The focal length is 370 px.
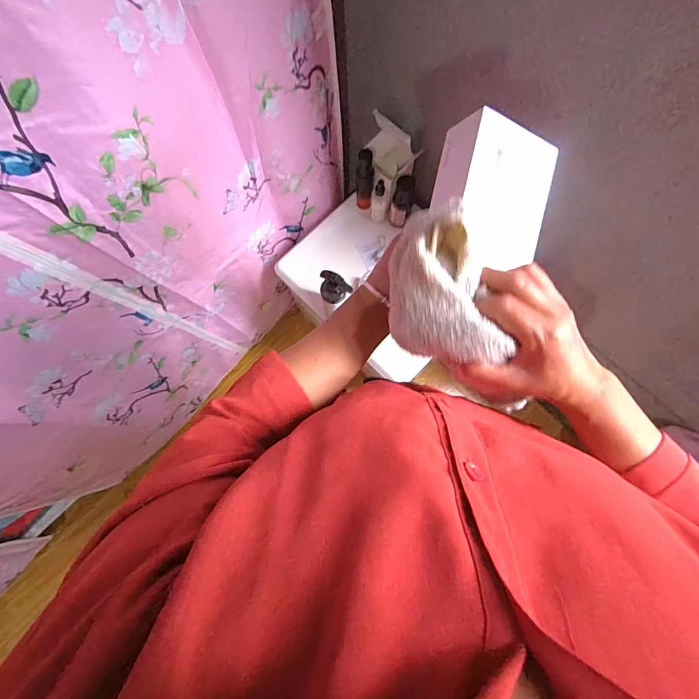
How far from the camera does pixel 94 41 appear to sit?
38.8 centimetres

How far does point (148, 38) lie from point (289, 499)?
1.727 ft

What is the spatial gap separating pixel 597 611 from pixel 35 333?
0.781m

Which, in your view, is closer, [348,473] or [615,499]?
[348,473]

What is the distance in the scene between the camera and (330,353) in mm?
354

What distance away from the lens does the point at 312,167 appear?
837 millimetres

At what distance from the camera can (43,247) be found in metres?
0.523

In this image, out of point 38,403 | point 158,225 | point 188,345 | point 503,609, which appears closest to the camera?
point 503,609

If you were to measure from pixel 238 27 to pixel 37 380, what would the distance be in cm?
67.8

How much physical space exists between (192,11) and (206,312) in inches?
24.00

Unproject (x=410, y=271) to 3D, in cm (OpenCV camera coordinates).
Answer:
(4.6, -5.9, 28.1)

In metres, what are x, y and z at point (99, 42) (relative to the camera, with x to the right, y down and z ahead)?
(-0.263, -0.322, 0.391)

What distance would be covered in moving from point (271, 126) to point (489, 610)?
74.9cm

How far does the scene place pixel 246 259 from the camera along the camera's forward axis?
2.934ft

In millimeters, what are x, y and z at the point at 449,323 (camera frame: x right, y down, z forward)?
(76, -20, 280)

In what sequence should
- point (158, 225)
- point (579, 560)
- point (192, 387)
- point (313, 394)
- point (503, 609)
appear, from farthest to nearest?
1. point (192, 387)
2. point (158, 225)
3. point (313, 394)
4. point (579, 560)
5. point (503, 609)

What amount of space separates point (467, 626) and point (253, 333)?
45.18 inches

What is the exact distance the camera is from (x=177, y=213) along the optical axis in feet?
2.094

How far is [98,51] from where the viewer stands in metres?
0.396

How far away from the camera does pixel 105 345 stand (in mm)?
747

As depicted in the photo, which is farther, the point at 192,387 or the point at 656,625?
the point at 192,387

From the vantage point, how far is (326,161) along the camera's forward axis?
2.833 ft
